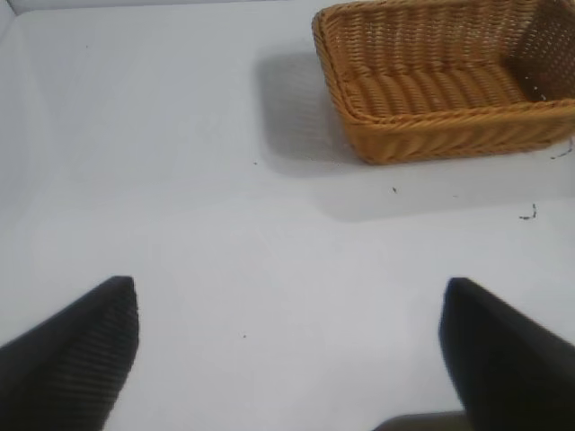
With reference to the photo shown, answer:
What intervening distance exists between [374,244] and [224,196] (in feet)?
0.46

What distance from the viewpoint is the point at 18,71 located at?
528 mm

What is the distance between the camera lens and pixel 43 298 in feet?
1.18

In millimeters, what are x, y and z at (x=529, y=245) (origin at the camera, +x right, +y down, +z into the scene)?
(195, 35, 386)

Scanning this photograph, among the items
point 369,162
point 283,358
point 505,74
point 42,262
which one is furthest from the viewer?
point 505,74

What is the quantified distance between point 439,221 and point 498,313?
31.1 centimetres

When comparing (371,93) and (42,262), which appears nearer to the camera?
(42,262)

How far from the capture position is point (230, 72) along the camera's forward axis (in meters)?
0.52

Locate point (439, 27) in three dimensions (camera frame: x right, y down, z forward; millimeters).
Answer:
(154, -185, 490)

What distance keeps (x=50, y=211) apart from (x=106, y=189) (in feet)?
0.16

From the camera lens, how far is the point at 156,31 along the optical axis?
570mm

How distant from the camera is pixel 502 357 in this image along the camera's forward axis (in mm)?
94

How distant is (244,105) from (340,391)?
302 mm

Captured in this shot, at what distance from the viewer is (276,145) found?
455 millimetres

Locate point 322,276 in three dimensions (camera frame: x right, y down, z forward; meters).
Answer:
(0.024, 0.057, 0.367)

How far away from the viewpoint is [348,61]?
49.5 cm

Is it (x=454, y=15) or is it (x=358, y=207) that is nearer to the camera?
(x=358, y=207)

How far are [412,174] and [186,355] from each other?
0.820 feet

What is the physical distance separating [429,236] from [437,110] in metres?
0.14

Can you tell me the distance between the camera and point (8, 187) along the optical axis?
426 mm

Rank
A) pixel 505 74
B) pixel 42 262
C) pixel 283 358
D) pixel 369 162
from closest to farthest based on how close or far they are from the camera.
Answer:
pixel 283 358, pixel 42 262, pixel 369 162, pixel 505 74

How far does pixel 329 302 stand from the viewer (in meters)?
0.35
